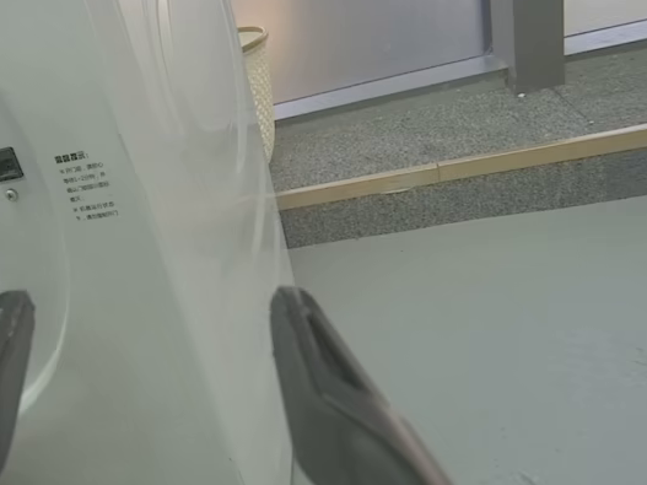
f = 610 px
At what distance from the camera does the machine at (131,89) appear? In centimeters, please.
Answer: ~36.6cm.
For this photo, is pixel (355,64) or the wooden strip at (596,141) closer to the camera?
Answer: The wooden strip at (596,141).
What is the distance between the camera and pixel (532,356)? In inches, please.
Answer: ~34.6in.
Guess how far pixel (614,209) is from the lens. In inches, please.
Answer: ~44.3in.
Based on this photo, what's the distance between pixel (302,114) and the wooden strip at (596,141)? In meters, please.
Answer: ~0.539m.
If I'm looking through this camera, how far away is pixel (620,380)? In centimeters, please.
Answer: ~83.0cm.
